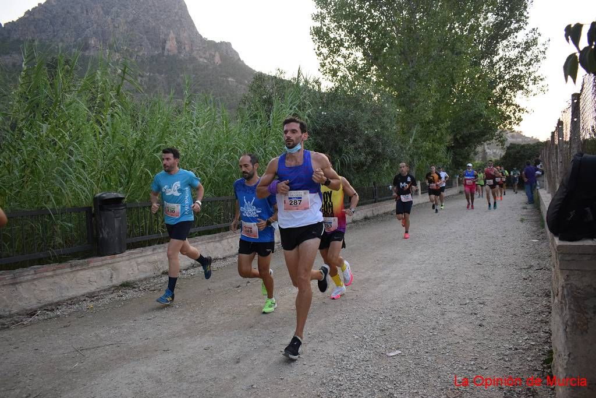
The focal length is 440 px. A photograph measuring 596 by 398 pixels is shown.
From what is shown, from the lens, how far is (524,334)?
4.07 metres

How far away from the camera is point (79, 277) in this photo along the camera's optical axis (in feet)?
19.7

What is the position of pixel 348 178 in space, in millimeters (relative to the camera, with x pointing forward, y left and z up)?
(15805, -1839, 757)

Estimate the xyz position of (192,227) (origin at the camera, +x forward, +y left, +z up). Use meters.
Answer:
(8.56, 2.06, -0.56)

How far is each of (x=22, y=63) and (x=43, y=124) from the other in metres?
1.09

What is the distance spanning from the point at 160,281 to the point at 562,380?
229 inches

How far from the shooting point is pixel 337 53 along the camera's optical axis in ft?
78.8

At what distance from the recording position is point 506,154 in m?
45.1

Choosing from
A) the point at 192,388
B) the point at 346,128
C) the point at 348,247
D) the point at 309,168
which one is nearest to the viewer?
the point at 192,388

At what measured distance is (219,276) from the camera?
7.49 meters

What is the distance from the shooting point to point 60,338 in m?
4.71

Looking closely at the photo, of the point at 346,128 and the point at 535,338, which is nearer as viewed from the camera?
the point at 535,338

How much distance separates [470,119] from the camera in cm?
3097

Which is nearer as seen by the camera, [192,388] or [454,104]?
[192,388]

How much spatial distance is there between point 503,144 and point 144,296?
121 feet

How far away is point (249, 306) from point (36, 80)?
421 cm

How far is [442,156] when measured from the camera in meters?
24.9

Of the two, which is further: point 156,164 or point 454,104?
point 454,104

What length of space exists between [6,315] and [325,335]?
3783 mm

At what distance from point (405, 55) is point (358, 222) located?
37.8 ft

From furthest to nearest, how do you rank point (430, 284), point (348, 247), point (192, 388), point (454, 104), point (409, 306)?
1. point (454, 104)
2. point (348, 247)
3. point (430, 284)
4. point (409, 306)
5. point (192, 388)

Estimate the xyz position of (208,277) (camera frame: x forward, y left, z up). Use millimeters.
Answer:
(6633, 1354, -1182)

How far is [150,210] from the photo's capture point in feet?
24.6
